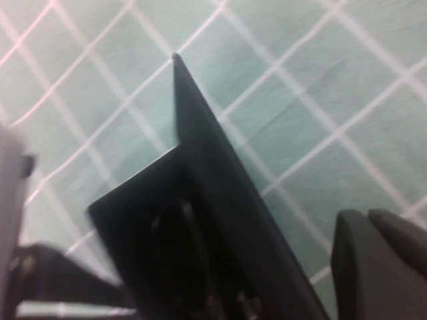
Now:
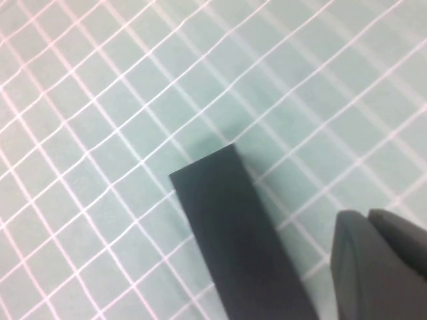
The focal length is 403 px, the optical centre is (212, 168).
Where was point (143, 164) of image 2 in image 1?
[87, 146]
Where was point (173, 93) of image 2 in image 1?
[132, 24]
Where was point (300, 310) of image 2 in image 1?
out of view
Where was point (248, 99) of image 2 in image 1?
[251, 26]
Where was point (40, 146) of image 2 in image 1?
out of view
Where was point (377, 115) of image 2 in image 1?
out of view
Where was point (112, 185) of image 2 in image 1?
[46, 178]
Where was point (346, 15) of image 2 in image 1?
out of view
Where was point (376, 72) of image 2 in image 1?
out of view
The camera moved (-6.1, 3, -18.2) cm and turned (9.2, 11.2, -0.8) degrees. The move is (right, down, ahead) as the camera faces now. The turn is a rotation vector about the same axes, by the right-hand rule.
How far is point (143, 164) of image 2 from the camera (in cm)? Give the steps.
Match in image 1: (87, 146)
Lens distortion: small
With the camera's turn undone = (87, 146) rotated by (-9.2, -11.2, 0.8) degrees = (-7, 210)
Disparity in x = -7 - 143 = -150 px
Pixels from centre = -7 - 212 = -219 px
Depth = (focal length · move right - pixels from centre · move ahead) / disparity = (403 · (-6.1) - (-219) · (-18.2)) / (-150) = (-2458.3 - 3985.8) / (-150) = -6444.1 / (-150) = 43.0 cm
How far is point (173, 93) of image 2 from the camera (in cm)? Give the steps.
Match in image 1: (132, 24)
Lens distortion: small
With the camera's turn undone = (132, 24) rotated by (-9.2, -11.2, 0.8) degrees = (53, 86)
Disparity in x = 53 - 173 = -120 px
Pixels from centre = 53 - 212 = -159 px
Depth = (focal length · move right - pixels from centre · move ahead) / disparity = (403 · (-6.1) - (-159) · (-18.2)) / (-120) = (-2458.3 - 2893.8) / (-120) = -5352.1 / (-120) = 44.6 cm
